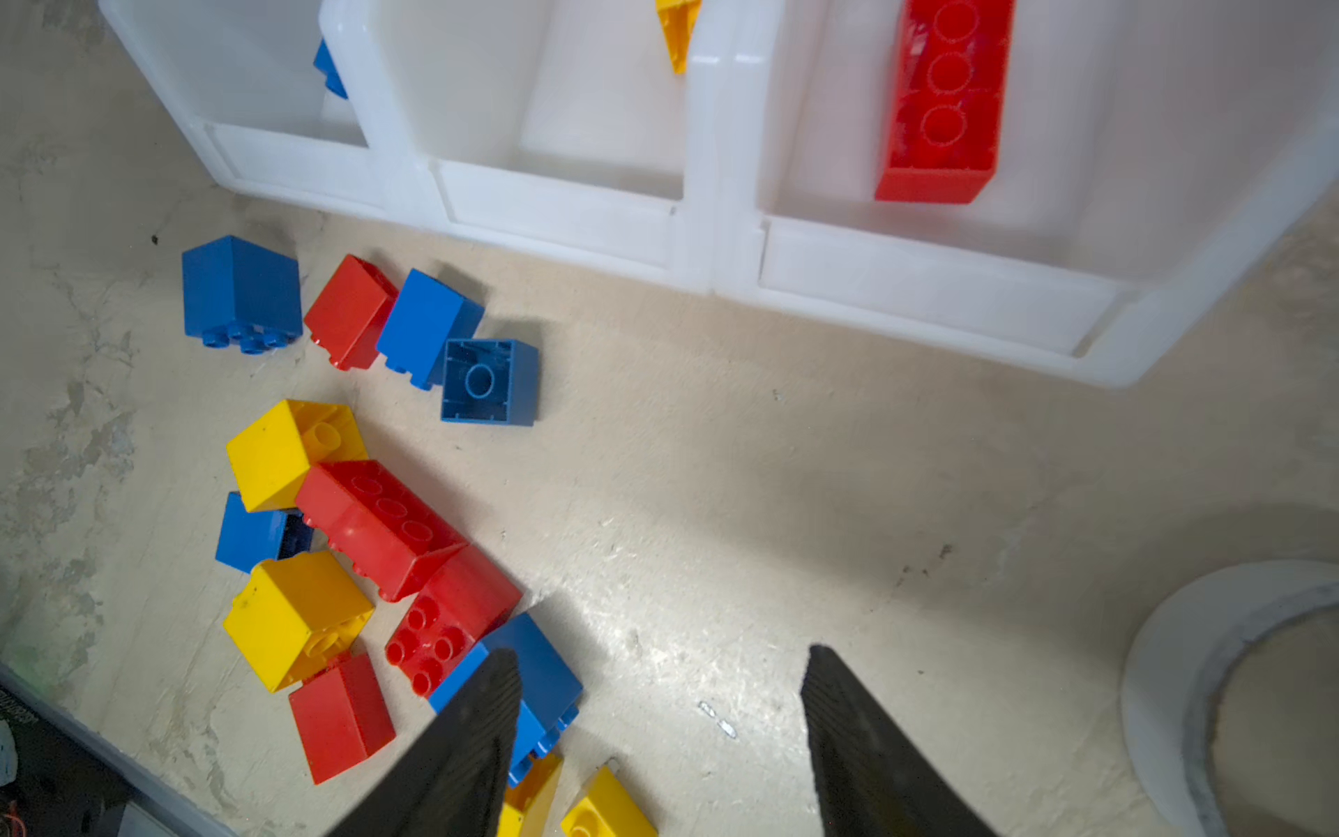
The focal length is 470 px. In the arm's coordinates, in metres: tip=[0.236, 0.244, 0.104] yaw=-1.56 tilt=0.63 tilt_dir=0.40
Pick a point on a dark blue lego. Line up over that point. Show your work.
Dark blue lego: at (239, 283)
Going straight down, the gripper lands at: (719, 578)
Error right in the picture ≈ -0.217 m
Error up in the picture ≈ 0.120 m
Picture right, in the arm's axes = (cos(yaw), sin(yaw)) = (cos(-1.56), sin(-1.56)) = (0.011, -1.000)
Picture up, in the arm's axes = (-sin(yaw), cos(yaw)) = (1.000, 0.011)
Move = error right × picture right + error up × picture up = -0.217 × (0.011, -1.000) + 0.120 × (1.000, 0.011) = (0.118, 0.218) m
New position = tip + move = (0.236, 0.244) + (0.118, 0.218) = (0.354, 0.462) m
Distance to move = √(0.118² + 0.218²) = 0.248 m
Lined up already (within 0.02 m)? 0.248 ≥ 0.02, so no
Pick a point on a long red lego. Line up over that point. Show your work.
Long red lego: at (397, 542)
Going straight down, the gripper lands at: (719, 578)
Error right in the picture ≈ -0.121 m
Error up in the picture ≈ 0.013 m
Picture right, in the arm's axes = (cos(yaw), sin(yaw)) = (cos(-1.56), sin(-1.56)) = (0.011, -1.000)
Picture up, in the arm's axes = (-sin(yaw), cos(yaw)) = (1.000, 0.011)
Move = error right × picture right + error up × picture up = -0.121 × (0.011, -1.000) + 0.013 × (1.000, 0.011) = (0.012, 0.121) m
New position = tip + move = (0.236, 0.244) + (0.012, 0.121) = (0.248, 0.365) m
Distance to move = √(0.012² + 0.121²) = 0.122 m
Lined up already (within 0.02 m)? 0.122 ≥ 0.02, so no
